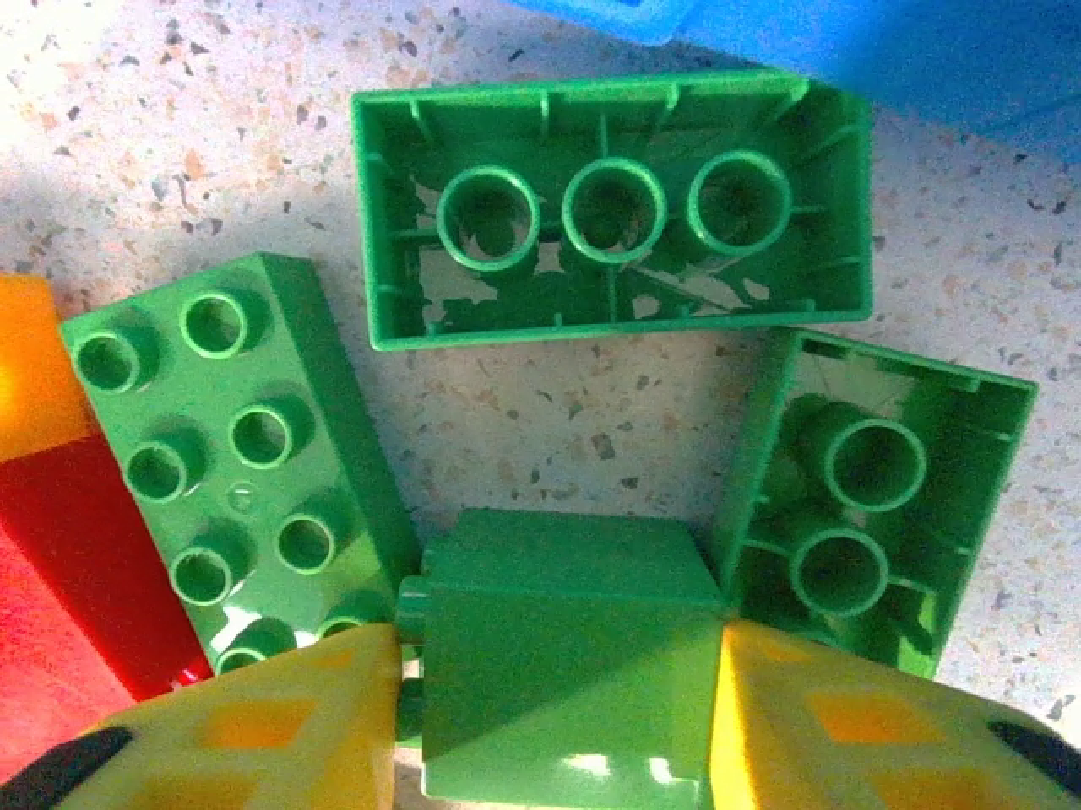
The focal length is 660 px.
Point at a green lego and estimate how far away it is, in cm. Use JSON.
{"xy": [566, 616], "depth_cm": 8.4}
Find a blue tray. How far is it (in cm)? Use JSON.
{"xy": [946, 68], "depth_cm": 7.2}
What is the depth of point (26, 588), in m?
0.085
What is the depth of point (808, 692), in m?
0.069
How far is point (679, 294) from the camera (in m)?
0.106
